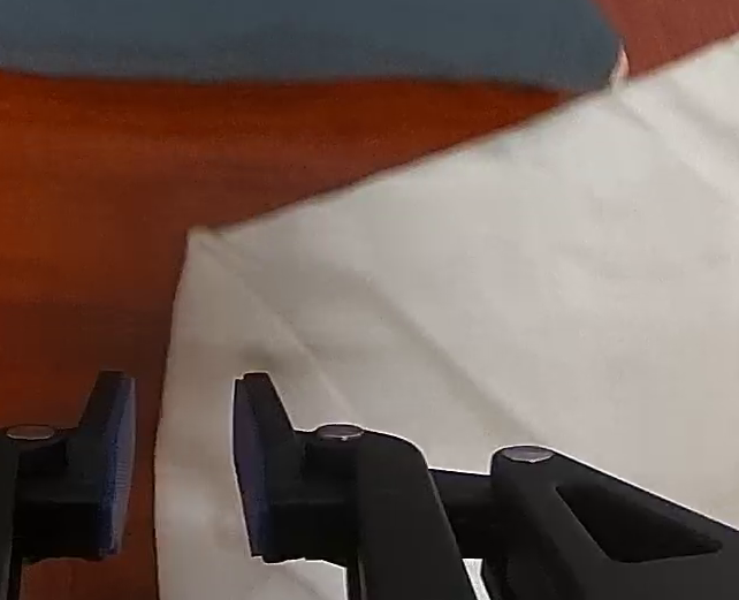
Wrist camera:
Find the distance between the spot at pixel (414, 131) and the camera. 293 millimetres.
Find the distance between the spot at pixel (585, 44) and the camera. 284 millimetres.
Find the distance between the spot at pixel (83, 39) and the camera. 250 millimetres.
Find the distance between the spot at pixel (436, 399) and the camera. 255 millimetres.
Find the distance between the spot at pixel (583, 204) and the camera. 294 millimetres.
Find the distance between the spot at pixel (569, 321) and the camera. 277 millimetres.
